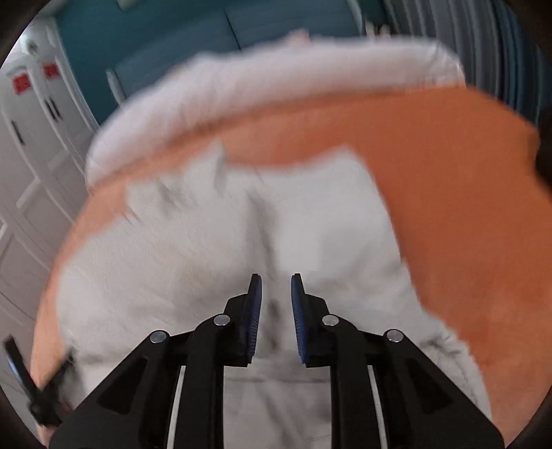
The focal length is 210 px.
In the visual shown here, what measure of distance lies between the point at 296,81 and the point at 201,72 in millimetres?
327

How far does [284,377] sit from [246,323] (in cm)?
9.2

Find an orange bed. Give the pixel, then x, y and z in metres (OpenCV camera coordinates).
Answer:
(448, 207), at (0.206, -0.020, 0.189)

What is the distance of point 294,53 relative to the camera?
0.49 meters

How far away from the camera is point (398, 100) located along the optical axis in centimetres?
43.8

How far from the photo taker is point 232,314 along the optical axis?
0.09 metres

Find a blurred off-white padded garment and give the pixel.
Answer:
(214, 249)

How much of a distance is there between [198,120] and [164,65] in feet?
3.36

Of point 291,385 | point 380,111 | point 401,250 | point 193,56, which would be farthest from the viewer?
point 193,56

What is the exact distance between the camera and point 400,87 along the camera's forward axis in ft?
1.63

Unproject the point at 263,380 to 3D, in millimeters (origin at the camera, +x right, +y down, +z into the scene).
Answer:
(-9, 121, 132)

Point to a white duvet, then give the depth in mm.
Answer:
(262,90), 516 mm

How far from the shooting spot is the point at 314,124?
42.3cm

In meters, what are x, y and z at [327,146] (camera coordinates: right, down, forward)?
(0.090, -0.132, 0.340)

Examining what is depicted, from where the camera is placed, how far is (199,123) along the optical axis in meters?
0.58

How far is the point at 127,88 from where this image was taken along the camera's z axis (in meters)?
1.02

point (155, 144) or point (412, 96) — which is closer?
point (412, 96)

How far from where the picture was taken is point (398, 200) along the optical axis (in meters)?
0.22

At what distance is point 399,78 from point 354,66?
0.18m

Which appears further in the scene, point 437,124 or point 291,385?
point 437,124
